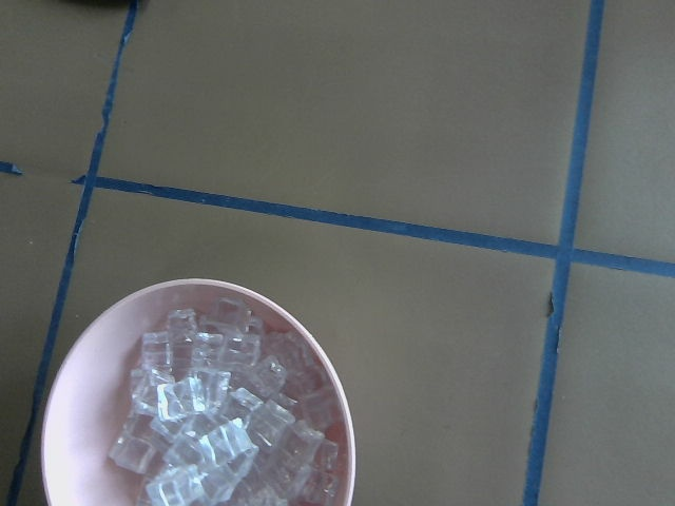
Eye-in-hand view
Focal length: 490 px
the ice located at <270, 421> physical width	0.03 m
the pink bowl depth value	0.34 m
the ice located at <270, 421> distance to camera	0.33 m
